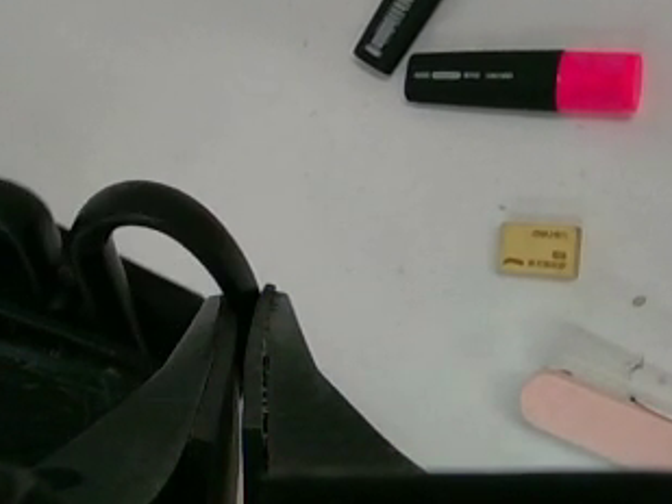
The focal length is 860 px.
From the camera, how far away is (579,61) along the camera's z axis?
0.36 meters

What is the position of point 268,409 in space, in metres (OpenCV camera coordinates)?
(-0.007, 0.017, 0.092)

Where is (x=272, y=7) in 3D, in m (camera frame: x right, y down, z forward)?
(-0.034, -0.131, 0.454)

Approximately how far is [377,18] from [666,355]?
0.654 ft

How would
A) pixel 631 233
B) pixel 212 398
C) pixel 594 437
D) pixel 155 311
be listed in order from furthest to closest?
pixel 631 233
pixel 594 437
pixel 155 311
pixel 212 398

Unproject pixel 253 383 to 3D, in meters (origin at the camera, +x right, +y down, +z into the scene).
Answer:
(-0.010, 0.015, 0.102)

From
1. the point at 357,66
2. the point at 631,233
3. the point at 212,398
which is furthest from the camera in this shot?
the point at 357,66

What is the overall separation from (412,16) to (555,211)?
0.11 metres

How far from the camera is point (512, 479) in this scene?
3.4 centimetres

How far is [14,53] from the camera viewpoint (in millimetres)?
545

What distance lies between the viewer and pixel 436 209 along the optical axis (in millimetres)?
405

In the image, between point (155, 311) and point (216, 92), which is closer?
point (155, 311)

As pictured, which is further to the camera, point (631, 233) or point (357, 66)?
point (357, 66)

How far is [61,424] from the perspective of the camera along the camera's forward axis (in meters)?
0.15

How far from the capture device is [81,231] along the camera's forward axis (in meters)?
0.14

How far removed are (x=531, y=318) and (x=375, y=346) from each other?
0.248 ft

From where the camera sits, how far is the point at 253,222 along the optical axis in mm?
450

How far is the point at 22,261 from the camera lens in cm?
14.7

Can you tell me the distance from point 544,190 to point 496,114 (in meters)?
0.04

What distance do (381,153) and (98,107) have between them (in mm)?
190

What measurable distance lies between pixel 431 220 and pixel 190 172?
0.14m

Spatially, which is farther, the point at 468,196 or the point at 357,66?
the point at 357,66

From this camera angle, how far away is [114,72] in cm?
50.3
